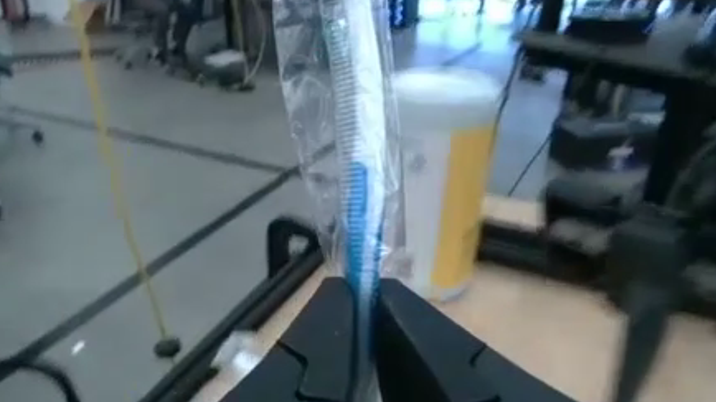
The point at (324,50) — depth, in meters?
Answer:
0.118 meters
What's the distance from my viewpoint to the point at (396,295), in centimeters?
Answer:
9.6 centimeters
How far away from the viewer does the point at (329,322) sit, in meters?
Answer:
0.083 meters
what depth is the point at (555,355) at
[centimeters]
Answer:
48.0 centimeters
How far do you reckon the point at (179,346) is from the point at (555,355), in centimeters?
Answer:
142.5 centimeters
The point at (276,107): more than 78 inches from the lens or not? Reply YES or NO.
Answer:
YES
